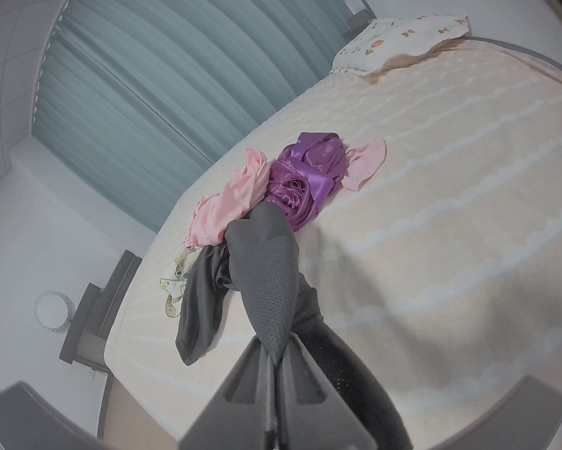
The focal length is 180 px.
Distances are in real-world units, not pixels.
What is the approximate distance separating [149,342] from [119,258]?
2.618 m

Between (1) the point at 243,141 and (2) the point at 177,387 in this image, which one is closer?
(2) the point at 177,387

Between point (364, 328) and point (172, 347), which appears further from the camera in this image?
point (172, 347)

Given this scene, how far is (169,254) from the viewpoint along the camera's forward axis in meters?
0.657

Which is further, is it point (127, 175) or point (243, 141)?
point (127, 175)

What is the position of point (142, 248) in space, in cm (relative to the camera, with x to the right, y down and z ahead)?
(-200.5, 31.4, 222.2)

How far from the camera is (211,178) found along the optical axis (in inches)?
38.46

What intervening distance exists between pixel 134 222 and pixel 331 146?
2.960 metres

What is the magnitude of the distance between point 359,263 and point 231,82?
5.241 feet

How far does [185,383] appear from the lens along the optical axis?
8.06 inches

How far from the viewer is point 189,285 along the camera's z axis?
278 mm

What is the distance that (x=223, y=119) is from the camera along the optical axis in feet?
4.600

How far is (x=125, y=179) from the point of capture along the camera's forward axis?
1.772 meters

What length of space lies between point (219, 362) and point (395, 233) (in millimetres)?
270

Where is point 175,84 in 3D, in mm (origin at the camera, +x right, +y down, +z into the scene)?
(-836, -1169, 1146)

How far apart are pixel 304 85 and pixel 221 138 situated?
2.722ft

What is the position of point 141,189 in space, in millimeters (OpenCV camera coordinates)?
(-1724, -475, 1892)

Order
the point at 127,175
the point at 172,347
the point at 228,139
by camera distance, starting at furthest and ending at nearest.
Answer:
the point at 127,175, the point at 228,139, the point at 172,347

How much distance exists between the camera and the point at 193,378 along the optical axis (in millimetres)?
203

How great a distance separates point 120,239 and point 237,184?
271.4cm

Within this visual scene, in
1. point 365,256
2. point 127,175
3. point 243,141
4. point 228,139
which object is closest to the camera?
point 365,256

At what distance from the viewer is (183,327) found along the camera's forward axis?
9.70 inches

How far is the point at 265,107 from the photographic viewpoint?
134.9 centimetres
